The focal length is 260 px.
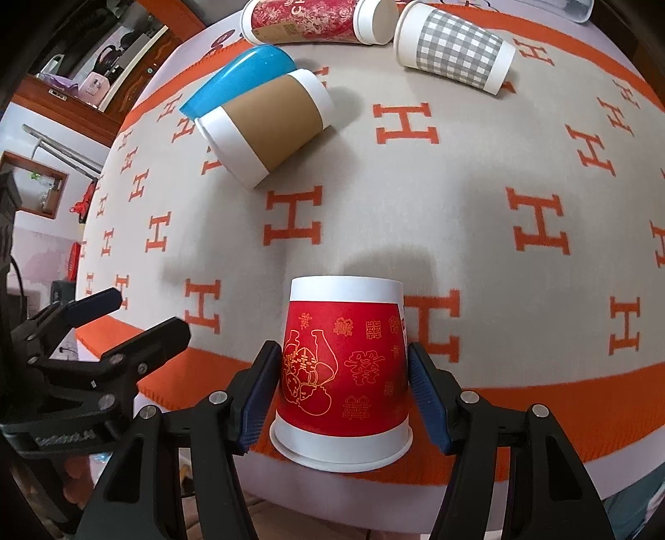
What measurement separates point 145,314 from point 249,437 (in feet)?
0.763

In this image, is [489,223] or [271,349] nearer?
[271,349]

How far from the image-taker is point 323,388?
3.54 inches

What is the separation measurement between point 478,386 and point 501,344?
2.9 centimetres

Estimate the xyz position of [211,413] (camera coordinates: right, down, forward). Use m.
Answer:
(-0.042, 0.040, 0.065)

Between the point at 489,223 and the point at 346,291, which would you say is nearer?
the point at 346,291

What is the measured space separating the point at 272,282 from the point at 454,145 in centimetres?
16.0

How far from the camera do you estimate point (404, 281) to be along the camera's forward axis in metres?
0.148

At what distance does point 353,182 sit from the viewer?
0.533 feet

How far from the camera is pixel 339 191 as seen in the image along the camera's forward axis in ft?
0.540

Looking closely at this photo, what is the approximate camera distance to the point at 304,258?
166 millimetres

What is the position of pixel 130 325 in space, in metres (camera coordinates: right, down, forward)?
(-0.251, 0.048, 0.220)

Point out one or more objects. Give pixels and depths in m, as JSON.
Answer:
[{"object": "red cup", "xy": [344, 369], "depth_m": 0.091}, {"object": "blanket", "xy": [477, 232], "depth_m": 0.139}]

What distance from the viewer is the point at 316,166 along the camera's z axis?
0.171 meters

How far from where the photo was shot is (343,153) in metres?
0.167

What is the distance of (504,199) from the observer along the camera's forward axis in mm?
135

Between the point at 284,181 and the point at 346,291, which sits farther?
the point at 284,181

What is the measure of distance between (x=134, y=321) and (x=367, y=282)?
10.96 inches
